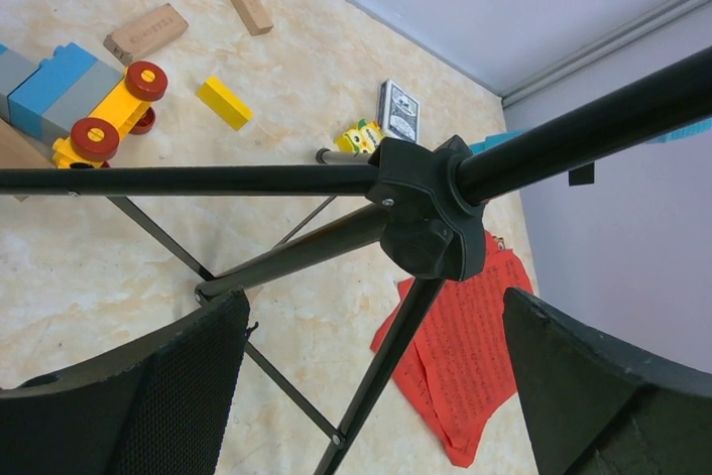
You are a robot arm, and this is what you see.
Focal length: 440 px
Input: From the camera's view, would pushing the tripod hub at (432, 207) on its right side make it slide toward the colourful toy vehicle at (73, 96)?
Output: Yes
Input: If the image were wrongly displayed as its mirror image, which way would one look from the colourful toy vehicle at (73, 96) to find the yellow block at (224, 103), left or right?
Output: Left
Input: Which way should I push the yellow block at (224, 103) to get it closer to the tripod hub at (432, 207): right or left, from the camera's view?
Output: Right
Input: Which would a lidar pulse from the camera bounce back from sooner: the tripod hub at (432, 207) or the colourful toy vehicle at (73, 96)?
Output: The tripod hub
Input: After applying np.flipud to the image, which would appear higher, the yellow block at (224, 103) or the tripod hub at (432, 207)?
Output: The tripod hub
